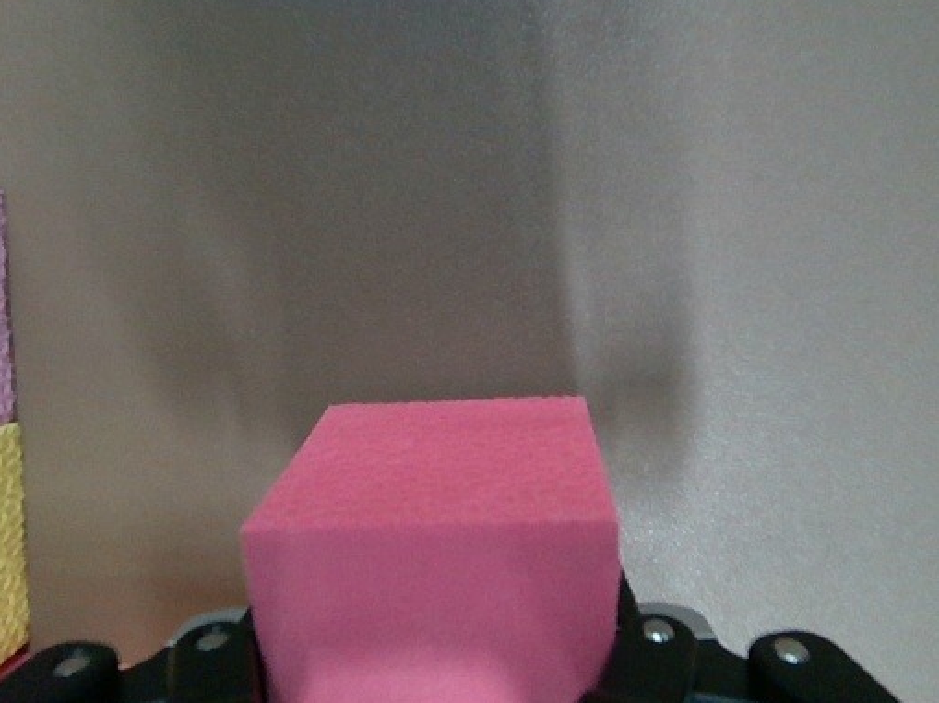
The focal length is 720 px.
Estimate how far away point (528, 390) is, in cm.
17.5
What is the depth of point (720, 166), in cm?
16.9
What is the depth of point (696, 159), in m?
0.169
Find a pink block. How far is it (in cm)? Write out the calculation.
Location: (434, 565)
Endpoints: (247, 578), (618, 566)
Apparent span = √((618 − 247)² + (578 − 566)²) = 371 px
Actual span ≈ 5.5 cm
Distance = focal length × actual span ÷ apparent span = 720 × 5.5 ÷ 371 = 10.7 cm
